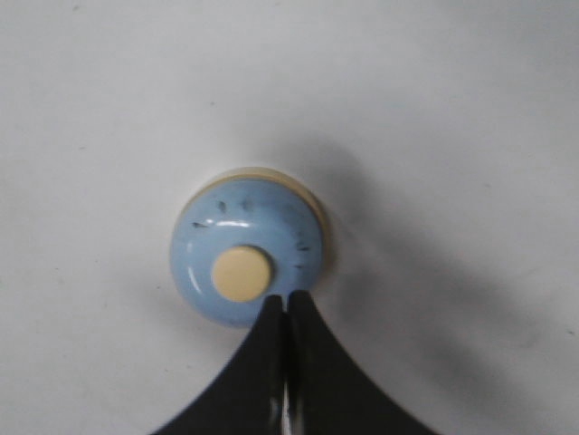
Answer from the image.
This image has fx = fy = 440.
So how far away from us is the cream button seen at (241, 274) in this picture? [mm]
148
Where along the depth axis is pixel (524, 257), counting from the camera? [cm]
19
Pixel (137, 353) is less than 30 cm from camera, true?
yes
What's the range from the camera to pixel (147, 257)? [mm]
189
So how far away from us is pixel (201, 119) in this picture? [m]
0.18
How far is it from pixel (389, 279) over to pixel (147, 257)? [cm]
10
